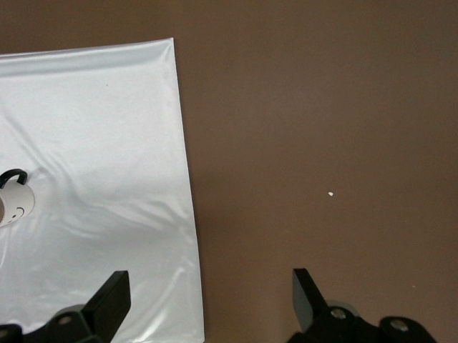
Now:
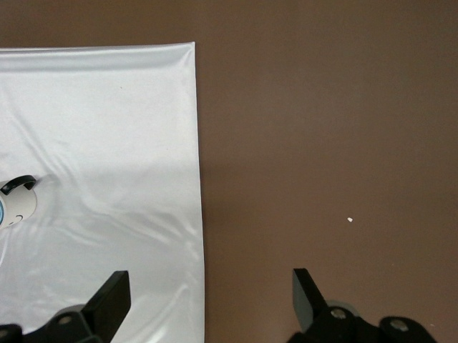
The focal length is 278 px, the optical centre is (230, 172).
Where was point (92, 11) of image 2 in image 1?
[74, 15]
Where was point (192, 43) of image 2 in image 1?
[171, 39]
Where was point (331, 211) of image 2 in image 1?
[313, 187]
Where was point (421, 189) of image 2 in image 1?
[393, 160]
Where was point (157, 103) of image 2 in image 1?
[142, 98]
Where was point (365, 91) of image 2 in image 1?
[334, 73]
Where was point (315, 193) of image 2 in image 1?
[296, 171]
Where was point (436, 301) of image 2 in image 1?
[415, 264]
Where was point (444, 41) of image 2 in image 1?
[402, 23]
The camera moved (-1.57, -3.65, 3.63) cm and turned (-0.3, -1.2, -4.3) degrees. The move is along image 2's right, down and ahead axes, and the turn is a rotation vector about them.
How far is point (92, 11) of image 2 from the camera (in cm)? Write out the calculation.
Same point in image 1: (74, 15)
Lens distortion: small
Corrected for the turn = (74, 15) rotated by (0.3, 1.2, 4.3) degrees = (93, 4)
Disparity in y = 4 - 11 = -7 px, too small to triangulate
Depth by eye ≈ 52.7 cm
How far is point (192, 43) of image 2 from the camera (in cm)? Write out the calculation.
Same point in image 1: (171, 39)
Lens distortion: small
Corrected for the turn = (171, 39) rotated by (0.3, 1.2, 4.3) degrees = (187, 34)
Disparity in y = 34 - 43 = -9 px, too small to triangulate
Depth by eye ≈ 52.7 cm
